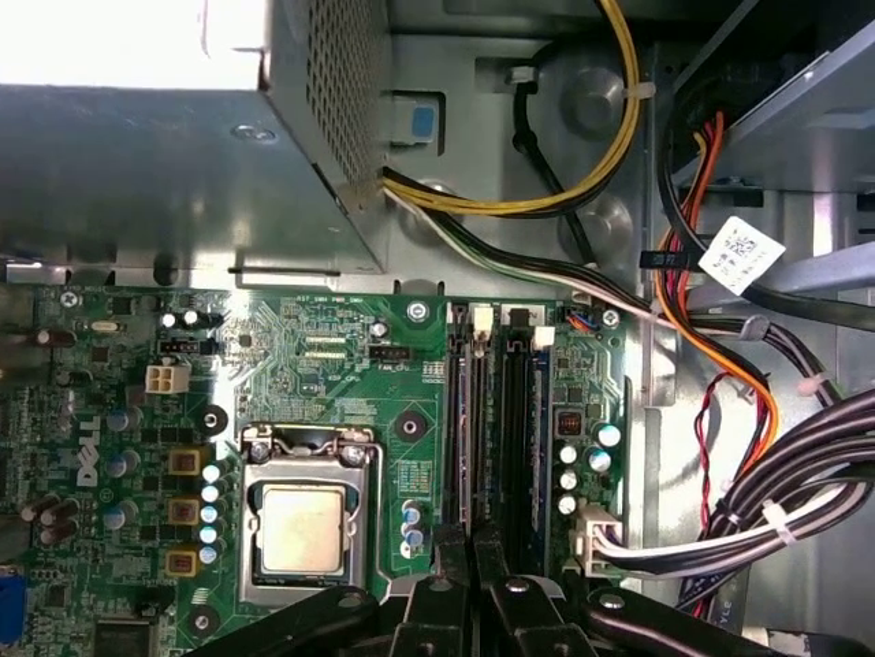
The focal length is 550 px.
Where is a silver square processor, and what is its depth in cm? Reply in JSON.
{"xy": [302, 537], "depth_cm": 19.5}
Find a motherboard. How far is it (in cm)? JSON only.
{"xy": [220, 457], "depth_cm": 20.1}
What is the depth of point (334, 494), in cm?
19.6
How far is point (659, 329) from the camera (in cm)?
20.5
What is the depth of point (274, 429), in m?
0.201
